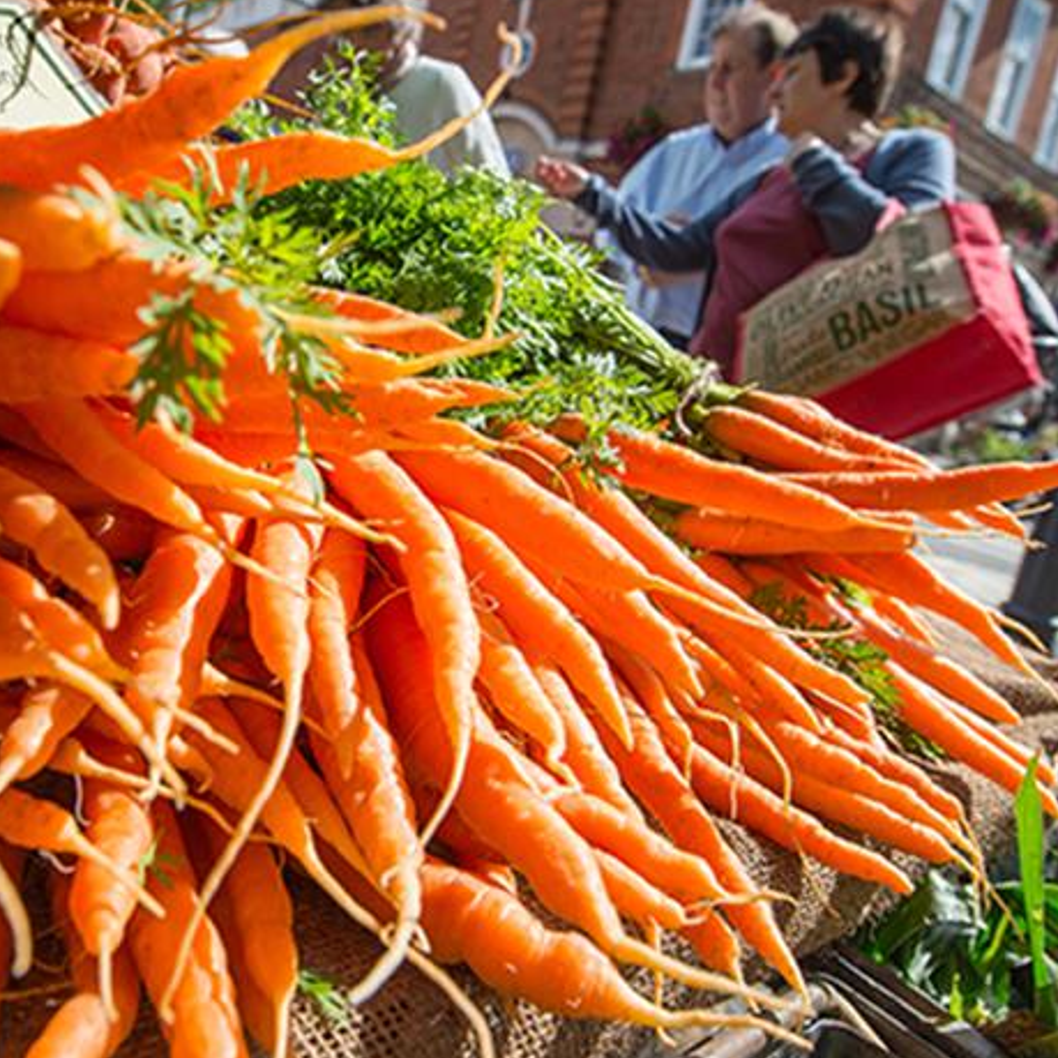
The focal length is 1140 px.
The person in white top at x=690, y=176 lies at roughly 2.84 m from the camera.
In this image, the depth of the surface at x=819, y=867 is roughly 1.18 m.
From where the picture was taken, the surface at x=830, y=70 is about 2.28 m away.
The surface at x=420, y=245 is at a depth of 1.25 m.
